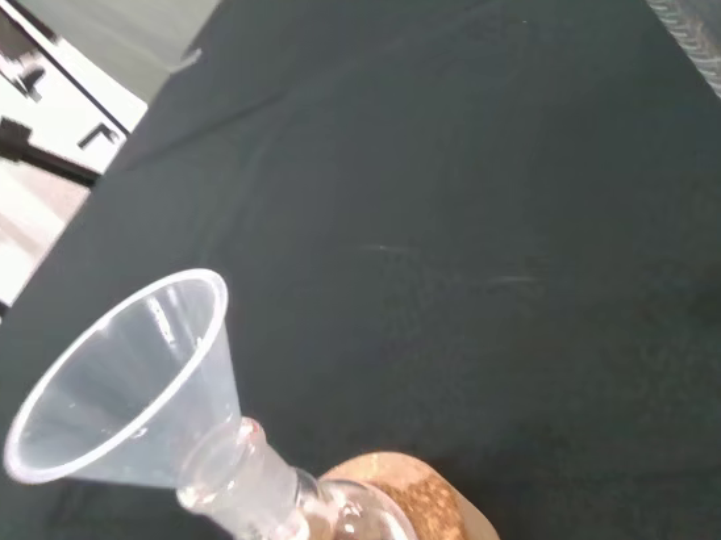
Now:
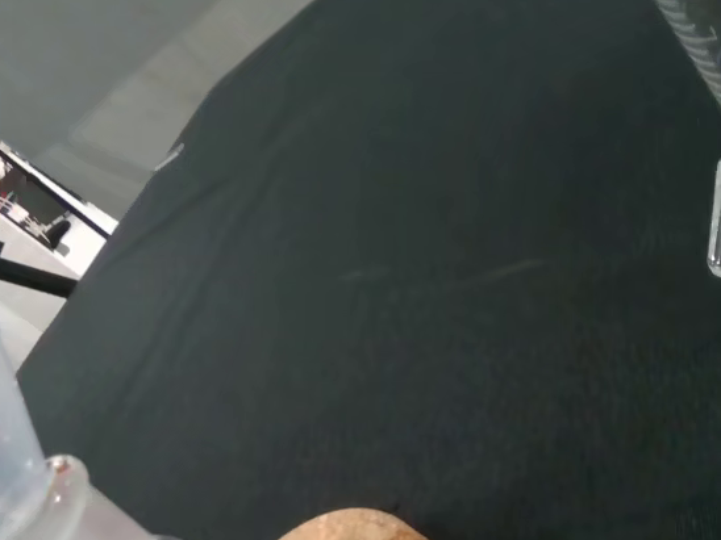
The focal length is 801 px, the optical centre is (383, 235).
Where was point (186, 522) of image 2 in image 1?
hidden
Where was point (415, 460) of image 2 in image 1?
[428, 413]
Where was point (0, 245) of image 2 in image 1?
[28, 130]
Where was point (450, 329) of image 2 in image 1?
[460, 315]
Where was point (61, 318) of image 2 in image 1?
[83, 213]
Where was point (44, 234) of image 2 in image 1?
[19, 79]
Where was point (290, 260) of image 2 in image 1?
[320, 215]
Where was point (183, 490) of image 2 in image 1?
hidden
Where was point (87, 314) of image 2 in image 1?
[114, 212]
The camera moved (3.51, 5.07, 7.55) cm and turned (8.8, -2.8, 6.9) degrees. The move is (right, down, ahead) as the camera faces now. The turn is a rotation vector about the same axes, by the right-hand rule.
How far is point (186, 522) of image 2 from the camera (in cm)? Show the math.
Same point in image 1: hidden, so can't triangulate
Depth by eye ~ 29.1 cm
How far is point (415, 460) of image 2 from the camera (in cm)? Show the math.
Same point in image 1: (428, 413)
Lens distortion: small
Without the rotation = (428, 413) rotated by (-8.8, 2.8, -6.9) degrees = (500, 539)
Shift in x = 500 - 415 = 85 px
Pixels from centre = 500 - 383 = 117 px
Depth = (focal length * move right - pixels from centre * move ahead) / shift = (801 * 3.51 - 117 * 7.55) / 85 = (2811.51 - 883.35) / 85 = 1928.16 / 85 = 22.7 cm
